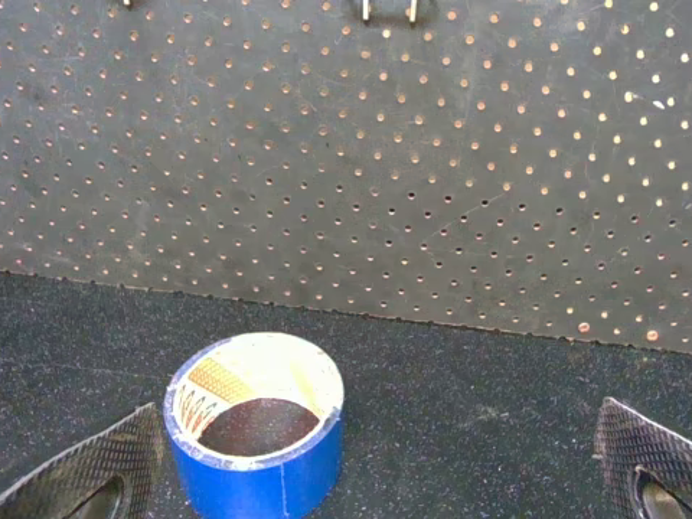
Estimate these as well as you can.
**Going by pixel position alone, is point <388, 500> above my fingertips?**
No

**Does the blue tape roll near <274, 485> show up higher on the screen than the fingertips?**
No

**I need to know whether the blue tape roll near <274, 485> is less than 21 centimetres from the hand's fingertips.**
Yes

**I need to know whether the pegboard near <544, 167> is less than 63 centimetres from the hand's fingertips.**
Yes

